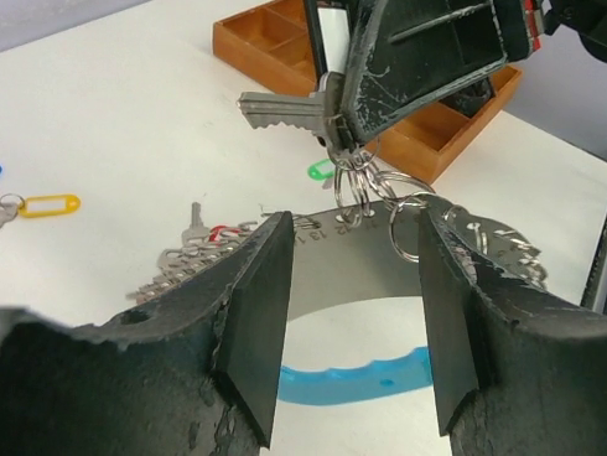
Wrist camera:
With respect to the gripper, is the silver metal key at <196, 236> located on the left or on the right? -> left
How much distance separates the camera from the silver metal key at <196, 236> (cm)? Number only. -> 44.2
